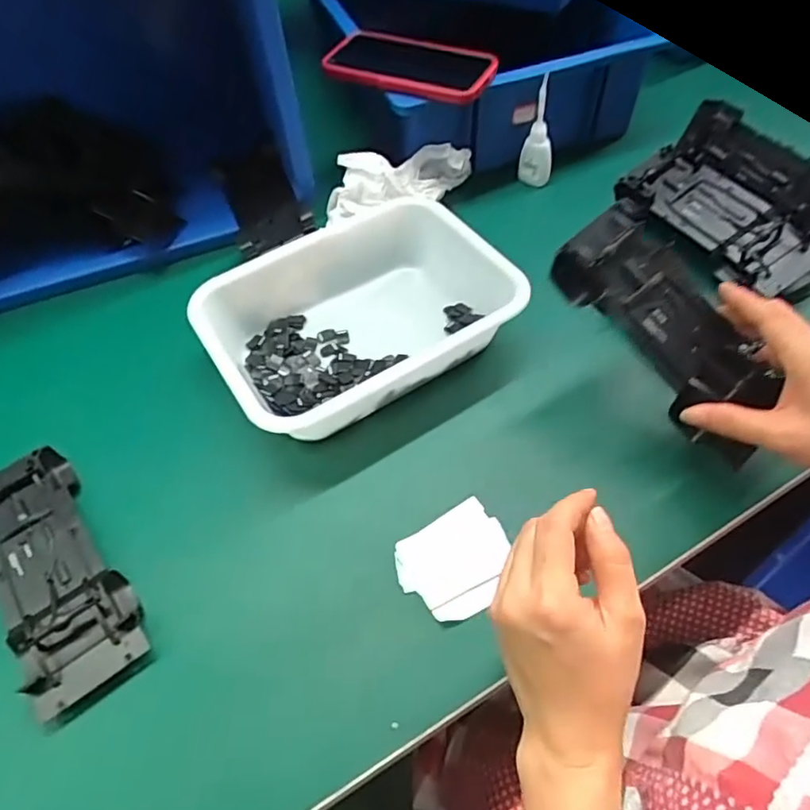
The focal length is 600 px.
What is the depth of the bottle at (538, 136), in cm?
63.4
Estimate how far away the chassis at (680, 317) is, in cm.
42.5
